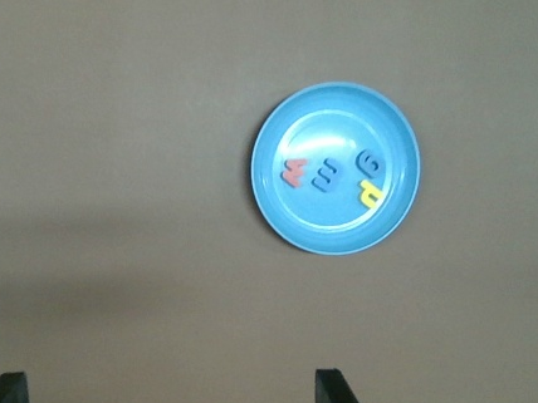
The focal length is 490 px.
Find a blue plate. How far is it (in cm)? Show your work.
Location: (327, 114)
Endpoints: (335, 83), (335, 255)
Size in pixels = 255 − 83 = 172 px
True size ≈ 19.8 cm
Distance = focal length × true size ÷ size in pixels = 490 × 19.8 ÷ 172 = 56.4 cm
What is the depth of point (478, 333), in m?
0.606
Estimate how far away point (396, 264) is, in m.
0.593
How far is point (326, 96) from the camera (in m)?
0.558
